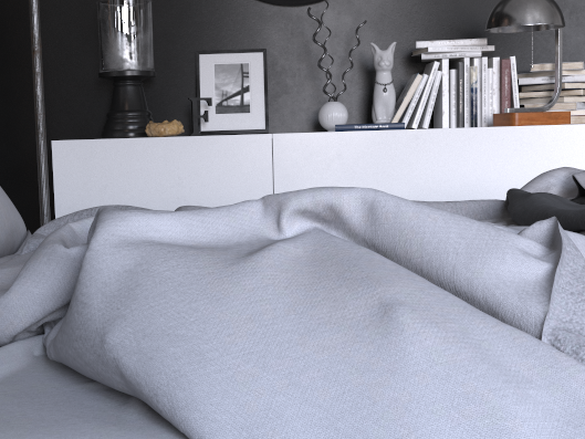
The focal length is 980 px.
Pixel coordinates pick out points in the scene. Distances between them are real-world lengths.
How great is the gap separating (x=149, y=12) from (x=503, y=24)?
5.13 feet

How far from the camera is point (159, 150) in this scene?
409 centimetres

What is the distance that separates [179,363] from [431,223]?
15.2 inches

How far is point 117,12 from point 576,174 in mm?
2527

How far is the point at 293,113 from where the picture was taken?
475 centimetres

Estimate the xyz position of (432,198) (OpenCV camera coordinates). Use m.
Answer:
(0.58, -0.09, 4.15)

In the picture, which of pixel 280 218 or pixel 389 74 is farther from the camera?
pixel 389 74

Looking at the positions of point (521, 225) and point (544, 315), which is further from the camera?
point (521, 225)

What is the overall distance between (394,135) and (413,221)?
2.90 meters

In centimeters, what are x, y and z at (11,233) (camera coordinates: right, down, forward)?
(-64, 3, 219)

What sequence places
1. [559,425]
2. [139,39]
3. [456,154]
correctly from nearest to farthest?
[559,425]
[456,154]
[139,39]

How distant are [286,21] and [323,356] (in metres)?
3.84

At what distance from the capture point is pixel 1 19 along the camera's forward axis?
4650mm

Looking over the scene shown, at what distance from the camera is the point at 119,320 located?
3.62 feet

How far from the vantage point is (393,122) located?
440cm

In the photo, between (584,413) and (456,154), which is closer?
(584,413)

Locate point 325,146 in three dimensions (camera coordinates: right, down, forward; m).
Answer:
(0.14, -0.30, 4.11)

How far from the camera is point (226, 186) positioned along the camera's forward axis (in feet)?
13.5

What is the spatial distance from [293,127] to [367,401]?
3.83m

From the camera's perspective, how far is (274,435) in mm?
960

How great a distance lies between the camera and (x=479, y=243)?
119cm

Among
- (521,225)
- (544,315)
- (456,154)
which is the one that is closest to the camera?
(544,315)

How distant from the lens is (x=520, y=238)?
3.94 feet
